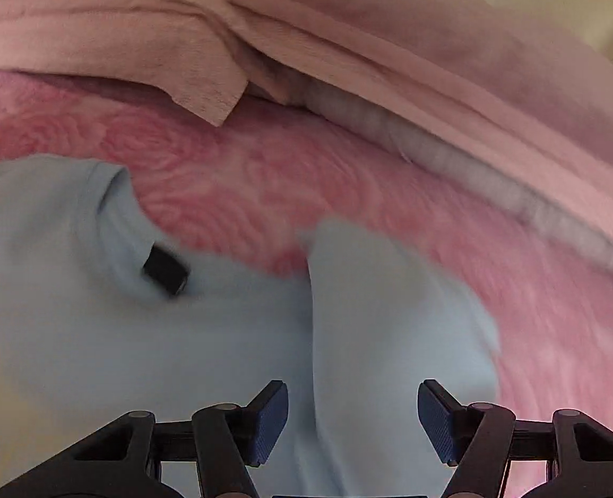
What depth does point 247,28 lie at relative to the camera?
33.6 centimetres

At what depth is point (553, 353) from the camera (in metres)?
0.262

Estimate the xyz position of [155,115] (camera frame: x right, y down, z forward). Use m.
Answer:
(-0.138, -0.123, 0.327)

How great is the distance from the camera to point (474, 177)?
1.446 ft

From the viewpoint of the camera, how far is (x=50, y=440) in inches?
4.82

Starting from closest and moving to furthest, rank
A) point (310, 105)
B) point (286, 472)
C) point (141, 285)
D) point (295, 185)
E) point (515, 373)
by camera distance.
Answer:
point (286, 472), point (141, 285), point (515, 373), point (295, 185), point (310, 105)

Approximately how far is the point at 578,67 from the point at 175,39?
46.2 cm

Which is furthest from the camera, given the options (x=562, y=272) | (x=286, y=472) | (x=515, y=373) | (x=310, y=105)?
(x=310, y=105)

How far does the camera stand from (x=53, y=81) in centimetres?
33.0

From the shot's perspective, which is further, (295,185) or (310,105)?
(310,105)

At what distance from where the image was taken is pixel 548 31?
415mm

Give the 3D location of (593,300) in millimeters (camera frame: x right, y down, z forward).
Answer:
(315, 49, 348)

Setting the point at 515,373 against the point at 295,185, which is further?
the point at 295,185

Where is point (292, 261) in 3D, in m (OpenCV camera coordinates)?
(-0.009, 0.008, 0.248)

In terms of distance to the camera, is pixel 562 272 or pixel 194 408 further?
pixel 562 272

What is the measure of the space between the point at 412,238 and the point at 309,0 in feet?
0.879

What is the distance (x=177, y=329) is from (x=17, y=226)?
0.130 meters

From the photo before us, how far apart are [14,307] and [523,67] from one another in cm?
48.1

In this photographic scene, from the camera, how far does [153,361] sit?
0.548ft

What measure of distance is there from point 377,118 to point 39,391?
41.5 cm

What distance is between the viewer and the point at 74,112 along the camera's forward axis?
299 mm

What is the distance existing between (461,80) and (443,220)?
159mm

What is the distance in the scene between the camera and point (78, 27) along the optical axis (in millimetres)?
338
